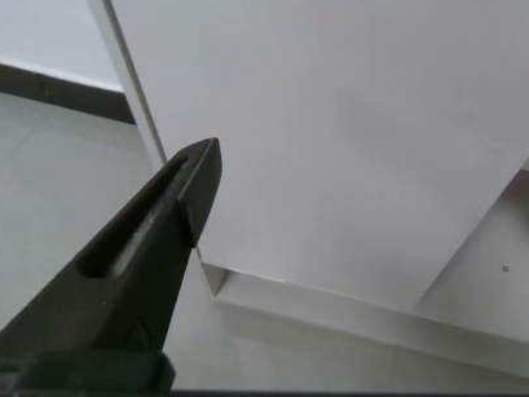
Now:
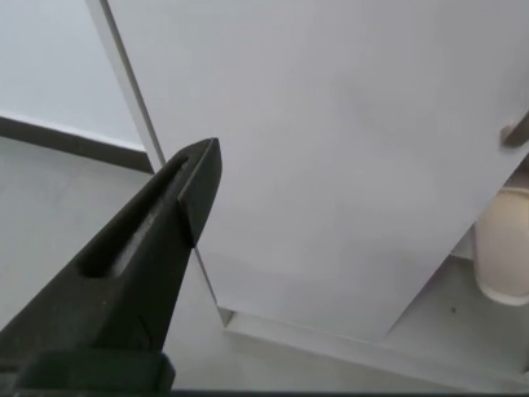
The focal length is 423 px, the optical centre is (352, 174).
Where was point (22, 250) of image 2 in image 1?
out of view
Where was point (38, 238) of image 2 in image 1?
out of view
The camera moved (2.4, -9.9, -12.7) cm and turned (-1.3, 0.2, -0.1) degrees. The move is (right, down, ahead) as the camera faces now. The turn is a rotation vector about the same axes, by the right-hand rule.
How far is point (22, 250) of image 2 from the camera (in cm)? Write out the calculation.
In image 1: out of view, so can't triangulate
Estimated depth ≈ 71.7 cm
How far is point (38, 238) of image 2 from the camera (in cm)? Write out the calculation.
In image 1: out of view, so can't triangulate
Estimated depth ≈ 72.5 cm
